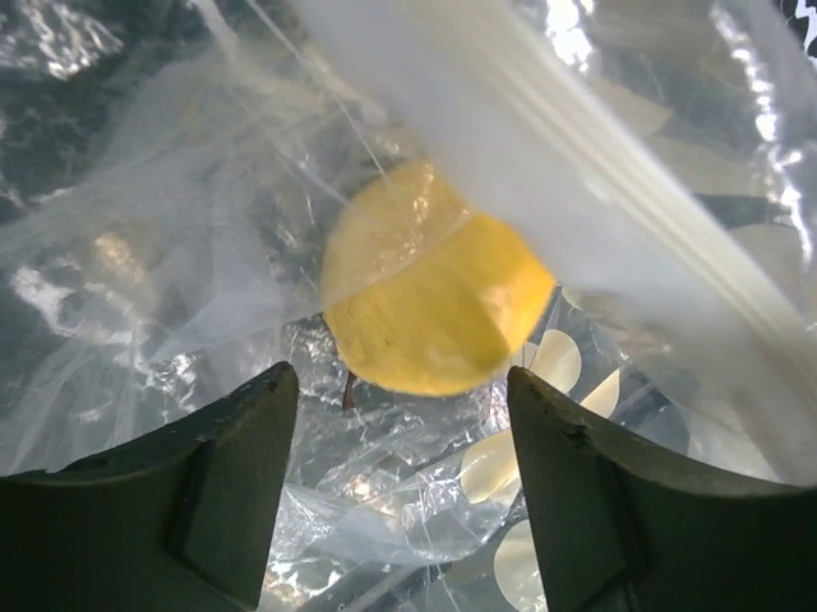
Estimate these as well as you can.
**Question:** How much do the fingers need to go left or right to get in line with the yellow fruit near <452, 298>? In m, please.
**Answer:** Right: 0.014m.

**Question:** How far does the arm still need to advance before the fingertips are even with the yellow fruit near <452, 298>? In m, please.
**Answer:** 0.018m.

